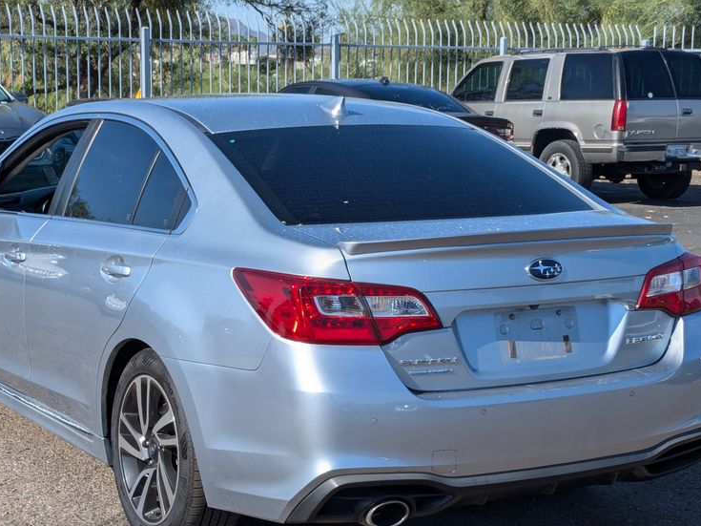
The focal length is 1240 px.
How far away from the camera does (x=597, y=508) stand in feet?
16.1

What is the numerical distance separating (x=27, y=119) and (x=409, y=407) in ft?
35.0

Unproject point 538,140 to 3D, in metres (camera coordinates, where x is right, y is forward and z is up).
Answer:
(2.60, 17.26, 1.69)

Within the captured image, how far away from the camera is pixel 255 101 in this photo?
16.6 ft

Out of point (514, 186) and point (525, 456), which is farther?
point (514, 186)

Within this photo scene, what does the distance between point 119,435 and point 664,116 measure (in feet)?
42.8

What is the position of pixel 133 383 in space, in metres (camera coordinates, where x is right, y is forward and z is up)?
(-0.76, 4.31, -0.42)

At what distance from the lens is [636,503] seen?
4.97 metres

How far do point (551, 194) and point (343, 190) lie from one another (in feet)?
2.73

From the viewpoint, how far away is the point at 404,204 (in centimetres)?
427

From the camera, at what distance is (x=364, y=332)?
12.1ft

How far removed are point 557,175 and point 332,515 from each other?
6.06 feet

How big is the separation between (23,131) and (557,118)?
7314 millimetres

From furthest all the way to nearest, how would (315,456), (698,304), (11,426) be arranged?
1. (11,426)
2. (698,304)
3. (315,456)

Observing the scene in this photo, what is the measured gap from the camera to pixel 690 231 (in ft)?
46.1

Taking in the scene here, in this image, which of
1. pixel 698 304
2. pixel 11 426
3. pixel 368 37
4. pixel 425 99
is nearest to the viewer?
pixel 698 304

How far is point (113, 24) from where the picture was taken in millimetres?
26366

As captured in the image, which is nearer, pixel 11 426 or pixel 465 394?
pixel 465 394

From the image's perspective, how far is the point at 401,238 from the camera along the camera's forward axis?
12.6 feet

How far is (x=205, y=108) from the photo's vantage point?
4.86 metres

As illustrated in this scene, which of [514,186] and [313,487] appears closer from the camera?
[313,487]

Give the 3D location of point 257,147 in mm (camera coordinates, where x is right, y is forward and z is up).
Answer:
(-339, 4493, 419)

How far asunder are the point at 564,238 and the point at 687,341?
0.61m
